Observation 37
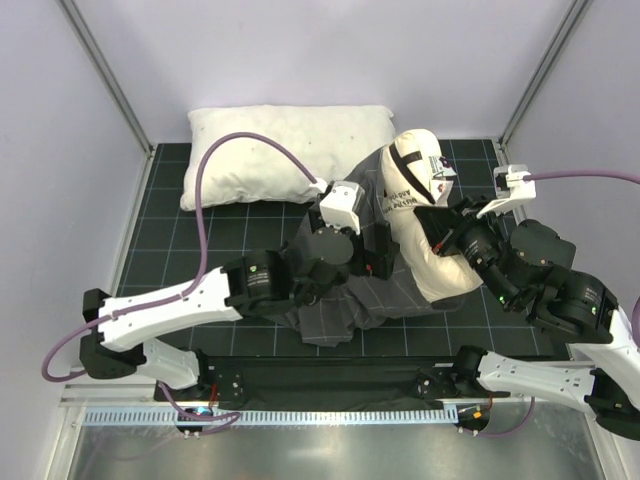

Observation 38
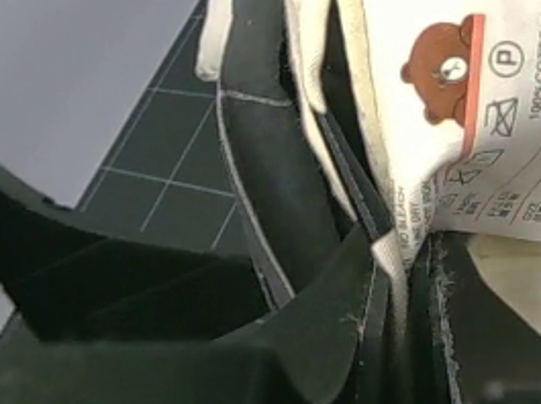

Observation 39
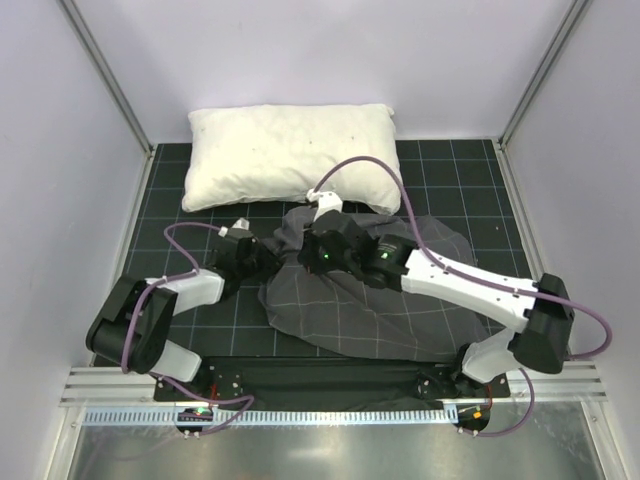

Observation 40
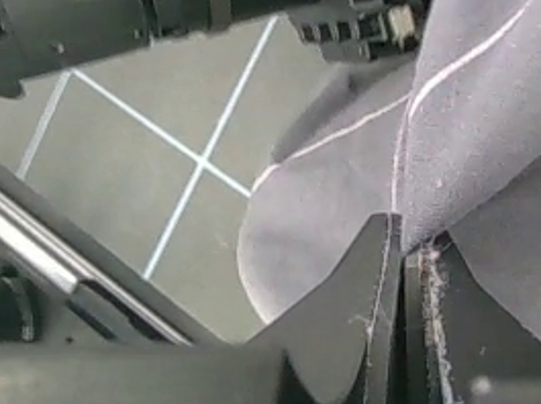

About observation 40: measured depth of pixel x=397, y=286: 107 millimetres
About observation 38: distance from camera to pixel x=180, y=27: 1060 millimetres
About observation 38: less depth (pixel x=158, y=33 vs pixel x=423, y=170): Pixel x=423, y=170
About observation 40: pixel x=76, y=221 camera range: 464 millimetres
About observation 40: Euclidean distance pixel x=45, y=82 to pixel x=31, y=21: 249 millimetres
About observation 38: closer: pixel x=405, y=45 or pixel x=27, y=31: Pixel x=405, y=45
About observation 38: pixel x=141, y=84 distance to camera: 1033 millimetres
